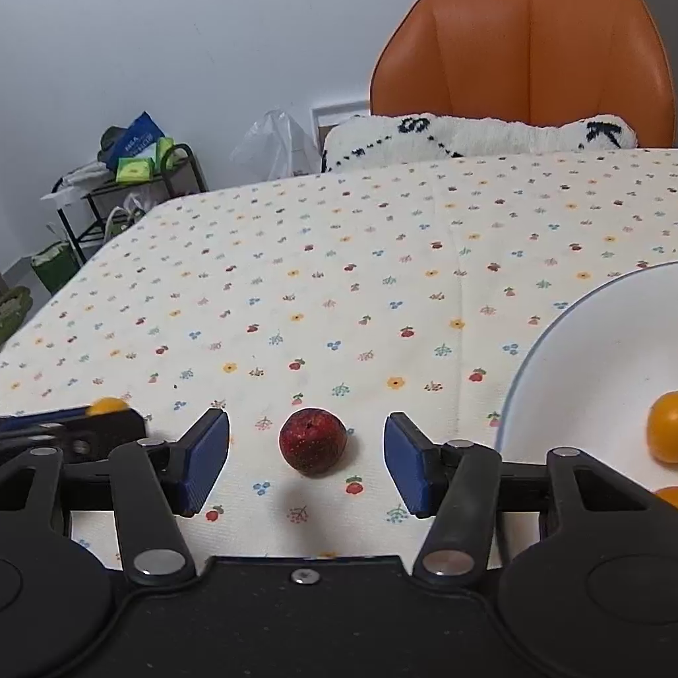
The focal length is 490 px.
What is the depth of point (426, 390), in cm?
20.7
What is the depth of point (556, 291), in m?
0.23
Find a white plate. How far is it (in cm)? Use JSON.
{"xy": [595, 342], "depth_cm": 16.2}
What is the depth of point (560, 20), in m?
0.55
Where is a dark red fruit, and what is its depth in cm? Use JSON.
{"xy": [312, 440], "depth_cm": 18.0}
